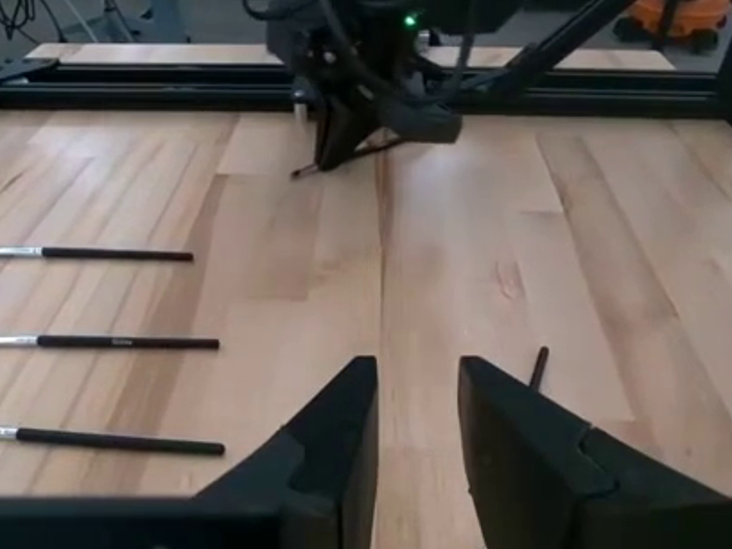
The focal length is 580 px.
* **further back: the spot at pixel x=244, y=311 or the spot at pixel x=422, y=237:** the spot at pixel x=422, y=237
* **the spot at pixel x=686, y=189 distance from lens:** 0.461 metres
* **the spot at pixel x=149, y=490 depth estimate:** 0.264 metres
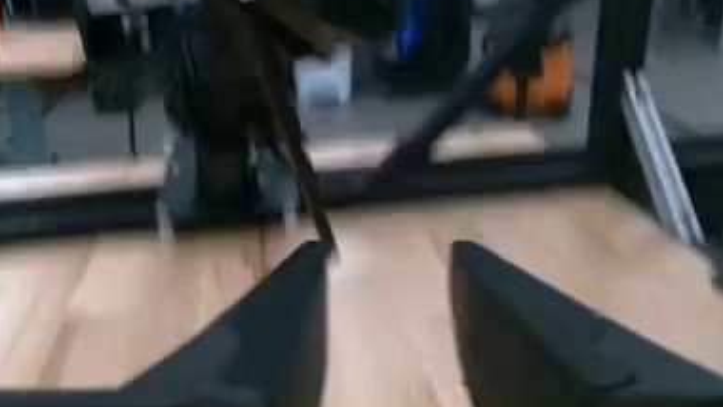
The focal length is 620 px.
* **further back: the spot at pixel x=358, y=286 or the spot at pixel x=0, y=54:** the spot at pixel x=0, y=54
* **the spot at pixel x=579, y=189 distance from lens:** 0.593 metres
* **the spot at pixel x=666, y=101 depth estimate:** 3.375 metres
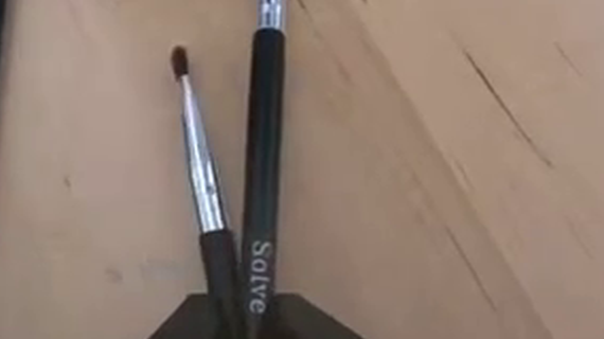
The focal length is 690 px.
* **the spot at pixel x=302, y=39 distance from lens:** 0.137 metres
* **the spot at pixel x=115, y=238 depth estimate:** 0.116 metres
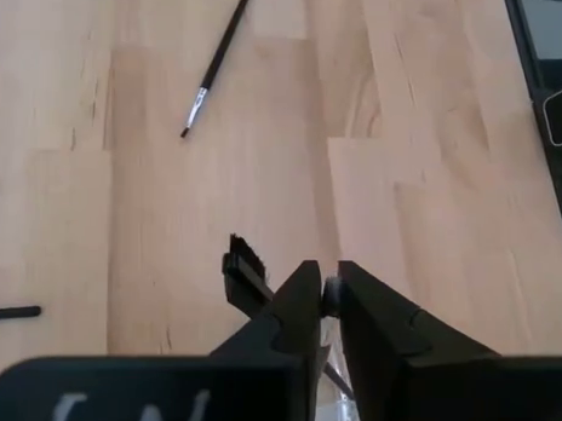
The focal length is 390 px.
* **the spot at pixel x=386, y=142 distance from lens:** 0.281 metres
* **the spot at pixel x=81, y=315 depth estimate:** 0.208 metres
